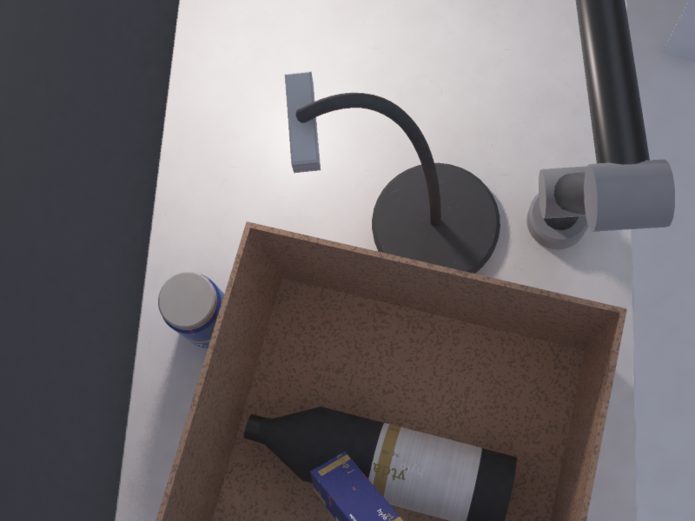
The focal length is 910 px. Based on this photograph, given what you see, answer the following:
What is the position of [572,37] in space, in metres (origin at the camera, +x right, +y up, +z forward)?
(0.303, 0.301, 1.230)

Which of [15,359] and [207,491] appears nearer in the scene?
[207,491]

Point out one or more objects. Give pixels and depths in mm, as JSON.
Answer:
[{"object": "bottle", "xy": [394, 462], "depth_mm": 1013}, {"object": "jar", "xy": [191, 306], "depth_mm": 1044}]

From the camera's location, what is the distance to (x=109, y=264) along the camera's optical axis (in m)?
1.640

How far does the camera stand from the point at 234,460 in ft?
3.662

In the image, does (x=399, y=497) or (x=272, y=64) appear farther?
(x=272, y=64)

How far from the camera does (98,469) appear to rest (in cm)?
162.7

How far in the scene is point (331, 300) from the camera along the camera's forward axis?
1159 mm

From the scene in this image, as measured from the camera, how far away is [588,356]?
1.066 m

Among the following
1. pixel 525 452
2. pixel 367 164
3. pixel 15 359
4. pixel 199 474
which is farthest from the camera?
pixel 15 359

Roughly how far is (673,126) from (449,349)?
3.289 feet

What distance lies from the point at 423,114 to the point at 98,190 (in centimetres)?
64.6

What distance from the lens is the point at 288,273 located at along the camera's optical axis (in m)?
1.137

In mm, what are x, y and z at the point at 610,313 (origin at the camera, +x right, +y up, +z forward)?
(264, -53, 916)

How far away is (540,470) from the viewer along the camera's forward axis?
3.550 feet

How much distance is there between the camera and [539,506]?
1.071 metres

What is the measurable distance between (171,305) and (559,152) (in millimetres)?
535

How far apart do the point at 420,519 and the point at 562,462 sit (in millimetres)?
182
